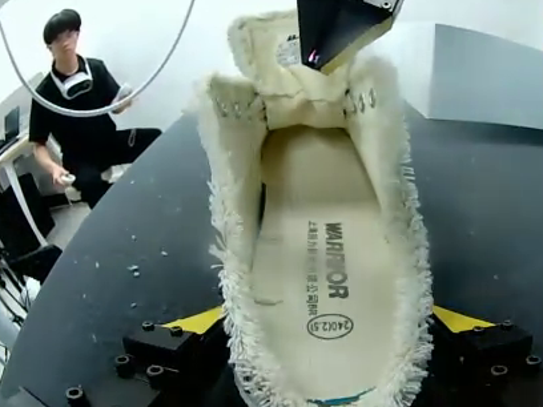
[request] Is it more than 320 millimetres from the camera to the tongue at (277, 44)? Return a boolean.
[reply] False
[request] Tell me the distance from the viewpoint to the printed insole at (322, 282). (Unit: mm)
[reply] 114 millimetres
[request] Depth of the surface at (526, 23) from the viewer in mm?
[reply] 883 millimetres
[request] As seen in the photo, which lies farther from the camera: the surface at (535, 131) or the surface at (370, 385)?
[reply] The surface at (535, 131)
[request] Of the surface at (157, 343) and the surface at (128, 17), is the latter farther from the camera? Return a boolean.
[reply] True
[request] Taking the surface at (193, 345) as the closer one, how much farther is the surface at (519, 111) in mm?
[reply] 221 millimetres
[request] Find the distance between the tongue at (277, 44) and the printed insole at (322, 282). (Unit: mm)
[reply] 156 millimetres
